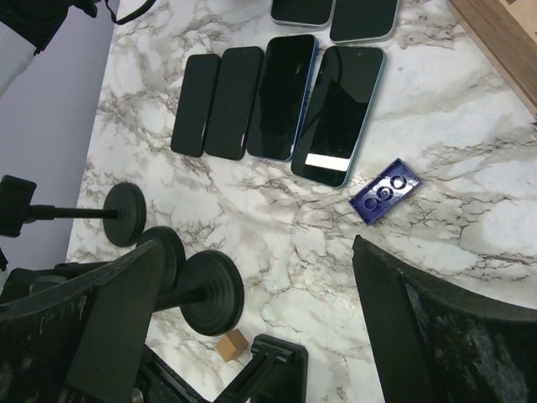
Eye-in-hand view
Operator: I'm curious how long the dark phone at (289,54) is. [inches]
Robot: 5.7 in end to end.
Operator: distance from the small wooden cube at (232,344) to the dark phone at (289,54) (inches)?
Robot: It's about 13.7 in.
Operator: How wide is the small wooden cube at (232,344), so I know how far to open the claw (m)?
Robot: Around 0.033 m, I'd say.
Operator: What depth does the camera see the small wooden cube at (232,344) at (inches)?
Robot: Somewhere near 15.4 in.
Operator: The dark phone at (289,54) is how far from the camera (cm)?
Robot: It's 38.6 cm away.
